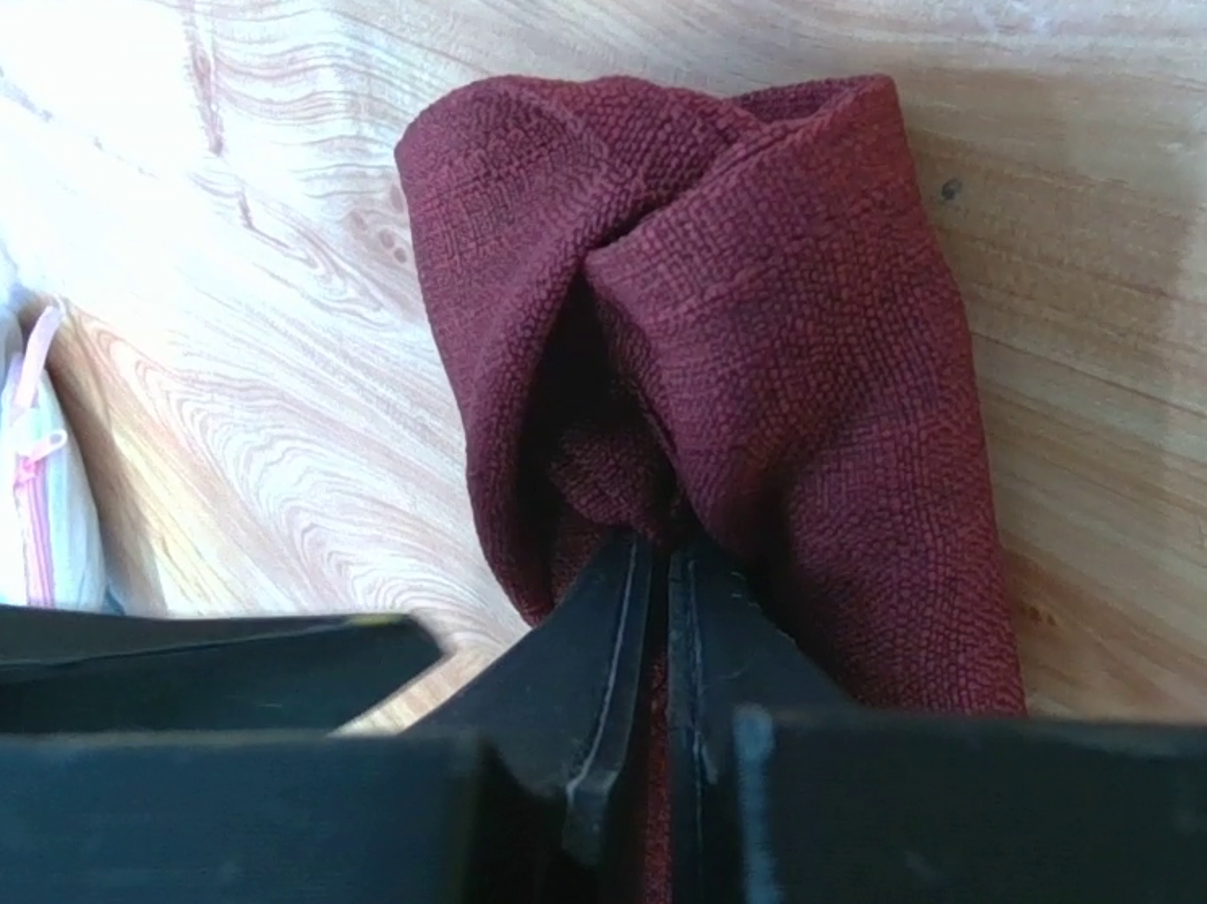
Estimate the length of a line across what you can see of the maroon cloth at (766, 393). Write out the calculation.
Real size ≈ 6.1 cm
Edge pixels: (468, 438), (971, 363)
Size in pixels = √((971 − 468)² + (438 − 363)²) = 509 px
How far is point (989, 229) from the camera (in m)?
0.113
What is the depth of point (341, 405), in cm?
25.1
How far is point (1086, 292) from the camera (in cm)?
10.6
